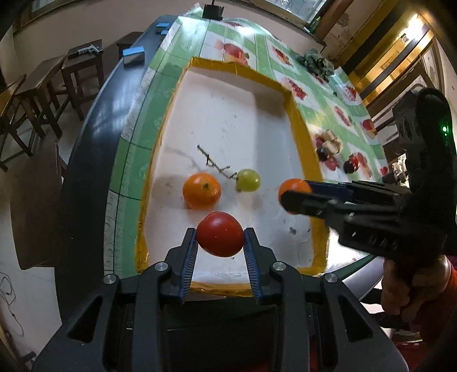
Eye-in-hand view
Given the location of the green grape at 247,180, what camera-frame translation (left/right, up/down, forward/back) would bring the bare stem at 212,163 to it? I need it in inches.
1.5 inches right, then 0.8 inches down, then 0.5 inches back
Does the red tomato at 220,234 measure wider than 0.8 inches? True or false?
True
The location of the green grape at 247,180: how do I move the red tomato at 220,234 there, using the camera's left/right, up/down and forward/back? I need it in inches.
1.2 inches right, then 1.4 inches up, then 3.2 inches forward
